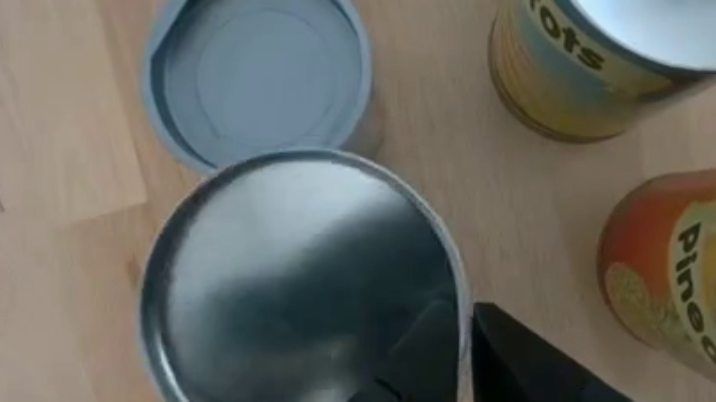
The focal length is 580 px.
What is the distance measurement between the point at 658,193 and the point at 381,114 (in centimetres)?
10.1

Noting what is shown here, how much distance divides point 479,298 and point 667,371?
7.5 cm

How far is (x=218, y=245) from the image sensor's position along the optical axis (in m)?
0.12

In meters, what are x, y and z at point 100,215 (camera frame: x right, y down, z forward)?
(-0.117, 0.007, 0.276)

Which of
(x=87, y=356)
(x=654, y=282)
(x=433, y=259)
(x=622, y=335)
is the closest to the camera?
(x=433, y=259)

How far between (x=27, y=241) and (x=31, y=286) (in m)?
0.02

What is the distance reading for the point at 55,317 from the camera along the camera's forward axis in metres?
0.28

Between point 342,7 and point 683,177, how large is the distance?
121 mm

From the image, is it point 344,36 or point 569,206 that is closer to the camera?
point 344,36

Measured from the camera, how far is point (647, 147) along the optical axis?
0.21m

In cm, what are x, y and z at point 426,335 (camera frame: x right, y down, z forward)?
(1.0, 2.0, 8.4)

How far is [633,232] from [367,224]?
104 mm

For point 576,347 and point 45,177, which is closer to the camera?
point 576,347

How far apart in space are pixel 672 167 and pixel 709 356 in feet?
0.32

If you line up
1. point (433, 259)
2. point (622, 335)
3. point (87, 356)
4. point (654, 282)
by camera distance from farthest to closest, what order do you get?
point (87, 356) → point (622, 335) → point (654, 282) → point (433, 259)

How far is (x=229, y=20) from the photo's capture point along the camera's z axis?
17.4 cm

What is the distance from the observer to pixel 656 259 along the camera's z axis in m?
0.16

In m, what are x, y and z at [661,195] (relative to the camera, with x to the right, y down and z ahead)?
(0.096, -0.002, 0.175)

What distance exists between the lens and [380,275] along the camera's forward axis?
120mm

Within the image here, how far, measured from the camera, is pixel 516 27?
0.16 metres

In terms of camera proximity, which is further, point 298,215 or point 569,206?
point 569,206

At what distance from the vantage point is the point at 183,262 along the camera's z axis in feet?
0.41

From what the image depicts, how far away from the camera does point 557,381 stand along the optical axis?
6.8 cm
